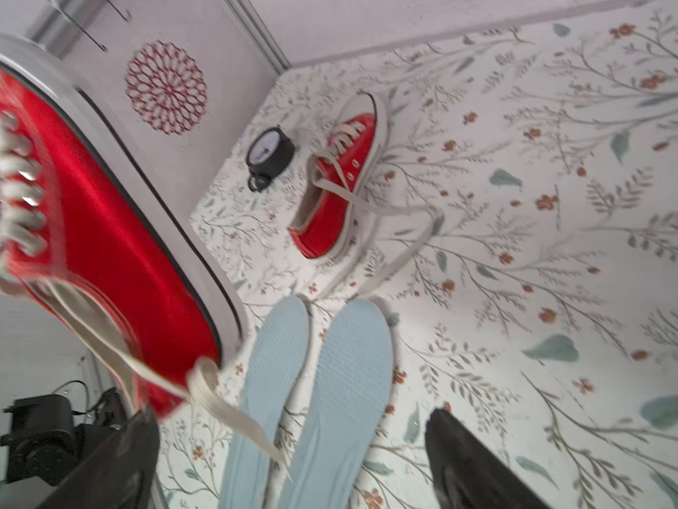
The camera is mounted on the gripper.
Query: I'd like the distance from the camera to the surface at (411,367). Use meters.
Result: 0.312 m
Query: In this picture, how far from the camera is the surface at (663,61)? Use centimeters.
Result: 33.0 cm
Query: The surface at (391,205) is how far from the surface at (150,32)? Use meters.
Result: 0.593 m
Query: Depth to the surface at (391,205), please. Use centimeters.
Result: 40.8 cm
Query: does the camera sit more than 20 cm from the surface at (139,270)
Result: no
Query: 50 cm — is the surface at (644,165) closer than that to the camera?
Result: yes
